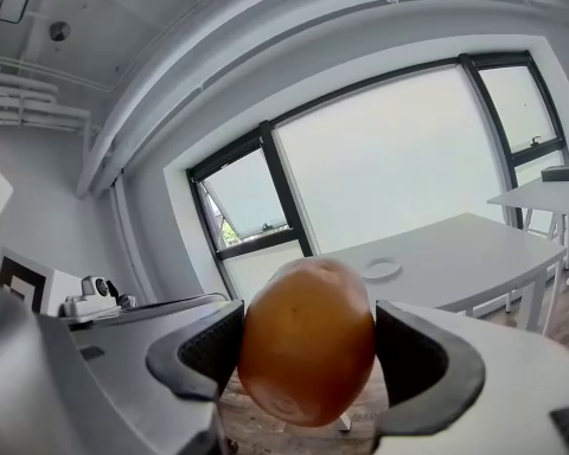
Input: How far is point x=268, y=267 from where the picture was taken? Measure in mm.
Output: About 1560 mm.
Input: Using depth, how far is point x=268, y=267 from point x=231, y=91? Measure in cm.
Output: About 138.5 cm.
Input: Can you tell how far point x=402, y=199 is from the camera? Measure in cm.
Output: About 106.1 cm.
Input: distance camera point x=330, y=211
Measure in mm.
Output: About 1273 mm.
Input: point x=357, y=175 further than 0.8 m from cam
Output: Yes.
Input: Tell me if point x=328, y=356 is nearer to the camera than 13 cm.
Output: Yes.
